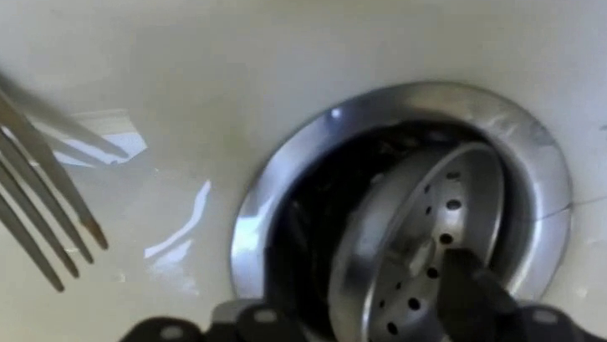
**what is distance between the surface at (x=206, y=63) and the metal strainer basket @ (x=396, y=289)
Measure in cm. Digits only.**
10.1

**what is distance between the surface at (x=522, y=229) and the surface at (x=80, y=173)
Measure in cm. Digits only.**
14.1

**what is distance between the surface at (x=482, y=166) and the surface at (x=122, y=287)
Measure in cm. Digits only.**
11.8

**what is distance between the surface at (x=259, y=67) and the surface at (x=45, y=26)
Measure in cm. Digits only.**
5.4

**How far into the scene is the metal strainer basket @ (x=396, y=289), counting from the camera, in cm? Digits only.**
20.9

